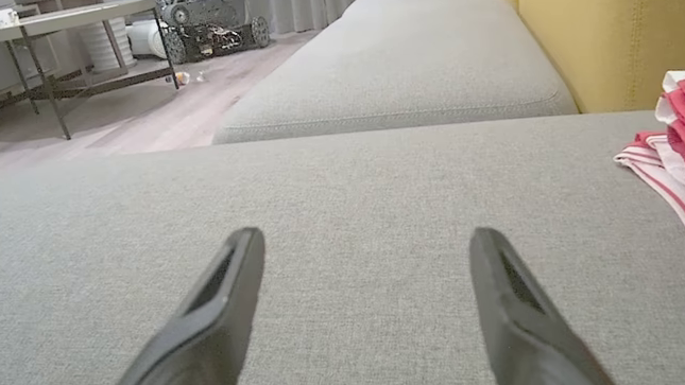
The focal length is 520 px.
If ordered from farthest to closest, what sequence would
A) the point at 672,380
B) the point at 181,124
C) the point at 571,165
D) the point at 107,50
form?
the point at 107,50
the point at 181,124
the point at 571,165
the point at 672,380

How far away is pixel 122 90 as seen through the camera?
112.93 inches

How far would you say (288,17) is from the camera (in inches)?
155.62

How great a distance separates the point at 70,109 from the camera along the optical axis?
265.9cm

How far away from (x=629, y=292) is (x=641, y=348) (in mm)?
37

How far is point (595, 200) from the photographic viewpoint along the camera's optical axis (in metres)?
0.35

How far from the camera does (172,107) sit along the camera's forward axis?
2385 mm

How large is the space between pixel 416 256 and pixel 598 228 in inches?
4.49

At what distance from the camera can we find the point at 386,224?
0.36 m

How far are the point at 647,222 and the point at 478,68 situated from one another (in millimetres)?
536

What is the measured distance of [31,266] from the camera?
1.319 feet

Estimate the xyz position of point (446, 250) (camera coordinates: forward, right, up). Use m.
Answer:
(0.324, 0.065, -0.036)

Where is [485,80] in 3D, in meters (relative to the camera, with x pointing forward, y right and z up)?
(0.772, 0.212, 0.167)

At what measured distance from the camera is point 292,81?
0.90 metres

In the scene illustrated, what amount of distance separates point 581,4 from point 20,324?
0.78 meters

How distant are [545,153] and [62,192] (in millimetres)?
465

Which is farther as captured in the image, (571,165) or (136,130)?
(136,130)

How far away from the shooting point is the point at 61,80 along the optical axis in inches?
121.27

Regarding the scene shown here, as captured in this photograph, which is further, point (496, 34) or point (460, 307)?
point (496, 34)

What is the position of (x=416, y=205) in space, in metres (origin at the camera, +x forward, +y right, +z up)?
(0.379, 0.054, -0.009)

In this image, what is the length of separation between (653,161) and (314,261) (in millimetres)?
259

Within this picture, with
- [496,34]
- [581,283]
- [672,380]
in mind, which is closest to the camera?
[672,380]

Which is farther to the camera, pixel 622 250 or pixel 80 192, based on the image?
pixel 80 192
